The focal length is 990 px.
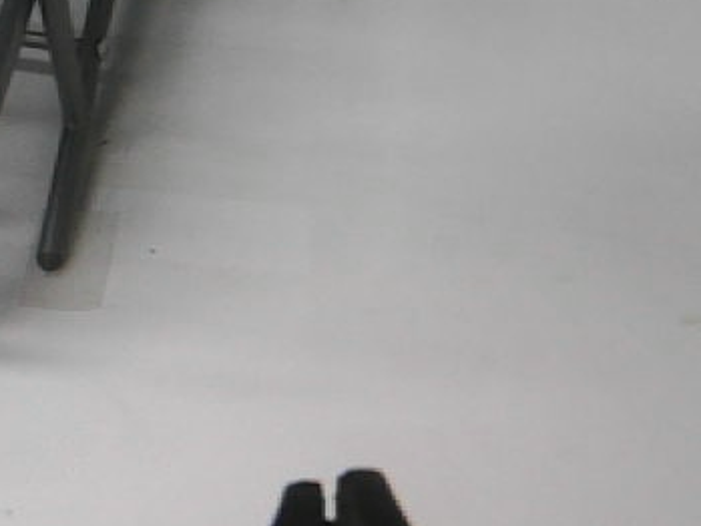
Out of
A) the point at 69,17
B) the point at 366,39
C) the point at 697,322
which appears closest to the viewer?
the point at 69,17

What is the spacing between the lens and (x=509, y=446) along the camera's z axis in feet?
1.14

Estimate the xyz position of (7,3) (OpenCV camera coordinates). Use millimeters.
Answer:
(-114, -86, 329)

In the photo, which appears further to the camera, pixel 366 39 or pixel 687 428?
pixel 366 39

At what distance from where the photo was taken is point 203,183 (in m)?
0.39

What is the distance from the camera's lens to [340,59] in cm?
41.6

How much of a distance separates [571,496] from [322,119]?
17.5cm

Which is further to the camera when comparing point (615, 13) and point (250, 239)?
point (615, 13)

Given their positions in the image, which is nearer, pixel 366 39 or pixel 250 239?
pixel 250 239

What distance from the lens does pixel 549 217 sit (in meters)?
0.39

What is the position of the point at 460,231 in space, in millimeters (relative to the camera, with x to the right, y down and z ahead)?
(43, -12, 384)

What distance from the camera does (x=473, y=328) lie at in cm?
36.6

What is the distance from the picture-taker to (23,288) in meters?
0.36

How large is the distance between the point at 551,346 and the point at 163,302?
0.14m

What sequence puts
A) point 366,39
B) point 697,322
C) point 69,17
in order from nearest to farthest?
point 69,17 → point 697,322 → point 366,39

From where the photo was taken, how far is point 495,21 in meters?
0.43

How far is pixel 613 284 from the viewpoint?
0.38 meters

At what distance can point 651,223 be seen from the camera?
0.39 meters

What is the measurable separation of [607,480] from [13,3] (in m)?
0.26

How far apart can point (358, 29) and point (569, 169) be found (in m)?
0.11

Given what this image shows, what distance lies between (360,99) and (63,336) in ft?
0.50

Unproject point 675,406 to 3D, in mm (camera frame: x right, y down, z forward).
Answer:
(117, 52, 358)

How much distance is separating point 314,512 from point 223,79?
32.7cm
